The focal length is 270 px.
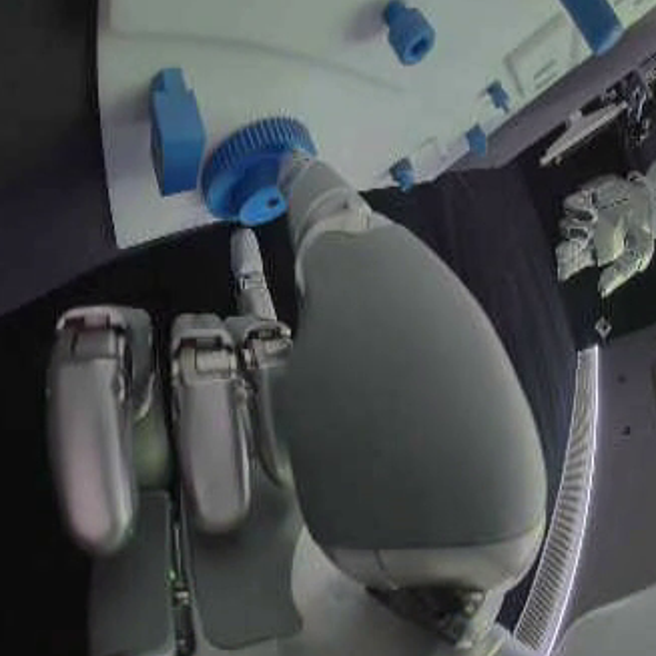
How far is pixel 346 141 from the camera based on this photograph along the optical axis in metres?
0.161

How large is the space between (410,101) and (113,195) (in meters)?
0.175

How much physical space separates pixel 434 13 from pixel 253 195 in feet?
0.354

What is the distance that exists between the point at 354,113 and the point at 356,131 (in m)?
0.021

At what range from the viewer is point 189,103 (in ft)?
0.196

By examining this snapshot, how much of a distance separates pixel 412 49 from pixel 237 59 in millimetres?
58

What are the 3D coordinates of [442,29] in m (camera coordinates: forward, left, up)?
(0.089, -0.056, 0.111)

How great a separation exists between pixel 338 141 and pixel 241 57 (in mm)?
97

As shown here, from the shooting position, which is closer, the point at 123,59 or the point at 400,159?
the point at 123,59

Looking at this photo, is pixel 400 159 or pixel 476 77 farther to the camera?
pixel 400 159

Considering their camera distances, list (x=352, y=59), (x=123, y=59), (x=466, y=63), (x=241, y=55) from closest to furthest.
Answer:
1. (x=123, y=59)
2. (x=241, y=55)
3. (x=352, y=59)
4. (x=466, y=63)

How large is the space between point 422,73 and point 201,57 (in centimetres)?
12.1

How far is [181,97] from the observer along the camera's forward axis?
0.059m

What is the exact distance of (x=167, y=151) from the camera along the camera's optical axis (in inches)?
2.30

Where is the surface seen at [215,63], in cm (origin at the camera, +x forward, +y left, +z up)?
(6.5, 3.6, 6.7)

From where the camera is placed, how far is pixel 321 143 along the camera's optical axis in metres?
0.148

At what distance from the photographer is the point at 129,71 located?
49 millimetres

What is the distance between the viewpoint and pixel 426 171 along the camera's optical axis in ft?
1.029

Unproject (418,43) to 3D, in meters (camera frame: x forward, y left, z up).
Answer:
(0.063, -0.030, 0.071)

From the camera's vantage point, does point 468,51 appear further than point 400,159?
No

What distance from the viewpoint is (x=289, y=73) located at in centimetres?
8.6

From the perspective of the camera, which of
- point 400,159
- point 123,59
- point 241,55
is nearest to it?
point 123,59

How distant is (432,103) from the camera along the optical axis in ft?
0.521
